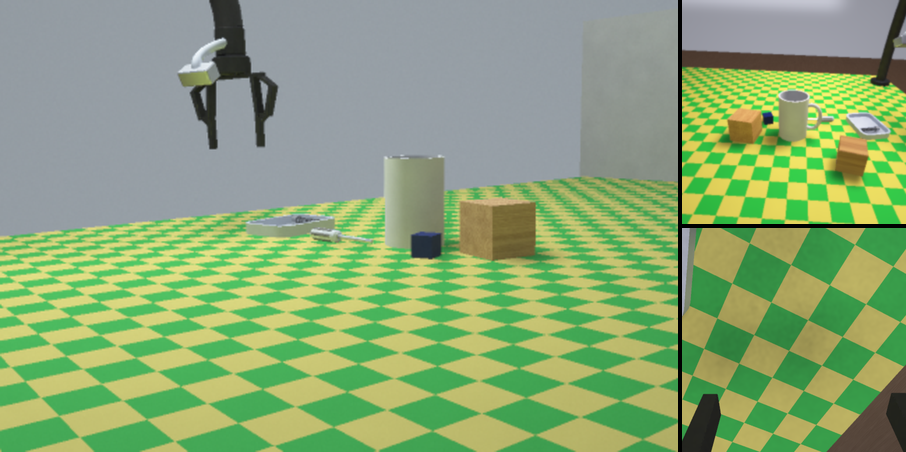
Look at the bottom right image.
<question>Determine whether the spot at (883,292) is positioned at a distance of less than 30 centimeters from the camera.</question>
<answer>yes</answer>
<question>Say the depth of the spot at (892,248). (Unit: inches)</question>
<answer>8.3 inches from the camera.</answer>
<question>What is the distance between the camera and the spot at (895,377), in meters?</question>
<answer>1.081 meters.</answer>
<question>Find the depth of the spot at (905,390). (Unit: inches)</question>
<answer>Roughly 43.9 inches from the viewpoint.</answer>
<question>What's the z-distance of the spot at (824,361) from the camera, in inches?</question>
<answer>Approximately 10.3 inches.</answer>
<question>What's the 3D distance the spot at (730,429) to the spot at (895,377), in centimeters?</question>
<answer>It's about 91.0 centimeters.</answer>
